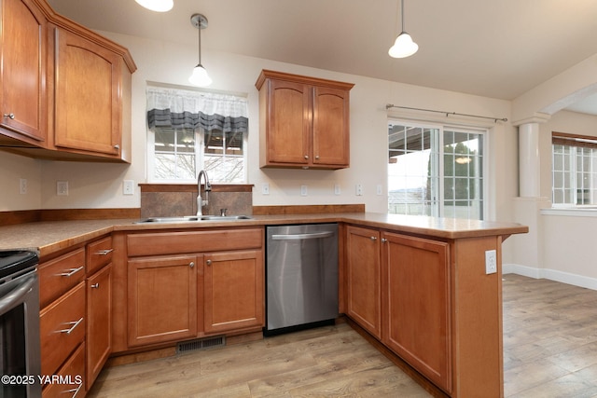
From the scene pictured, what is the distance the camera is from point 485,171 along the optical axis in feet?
12.5

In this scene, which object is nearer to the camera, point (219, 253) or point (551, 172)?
point (219, 253)

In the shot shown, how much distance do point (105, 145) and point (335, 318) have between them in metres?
2.21

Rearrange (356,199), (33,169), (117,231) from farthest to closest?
(356,199) → (33,169) → (117,231)

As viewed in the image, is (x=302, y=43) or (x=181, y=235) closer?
(x=181, y=235)

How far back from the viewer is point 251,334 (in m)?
2.04

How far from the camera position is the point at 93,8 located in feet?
6.82

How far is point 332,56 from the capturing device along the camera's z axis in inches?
108

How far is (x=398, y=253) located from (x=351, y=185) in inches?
59.4

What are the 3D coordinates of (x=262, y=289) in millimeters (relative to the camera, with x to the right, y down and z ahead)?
(-270, 679, 2012)

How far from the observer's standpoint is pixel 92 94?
187cm

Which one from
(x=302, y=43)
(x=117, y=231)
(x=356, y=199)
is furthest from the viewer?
(x=356, y=199)

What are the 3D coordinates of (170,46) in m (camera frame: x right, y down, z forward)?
(-1.17, -1.40, 2.45)

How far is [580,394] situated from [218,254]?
2236 mm

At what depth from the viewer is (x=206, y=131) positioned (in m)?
2.63

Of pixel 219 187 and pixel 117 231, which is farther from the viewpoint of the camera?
pixel 219 187

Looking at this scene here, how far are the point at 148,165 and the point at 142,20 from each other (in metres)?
1.20

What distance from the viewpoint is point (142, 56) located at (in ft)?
7.81

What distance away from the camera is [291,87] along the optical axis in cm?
242

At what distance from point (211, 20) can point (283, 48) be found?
0.69 meters

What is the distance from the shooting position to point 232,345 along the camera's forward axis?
1.98 meters

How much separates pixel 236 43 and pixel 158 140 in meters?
1.16

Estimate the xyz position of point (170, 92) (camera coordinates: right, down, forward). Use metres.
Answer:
(-1.19, -0.98, 2.48)
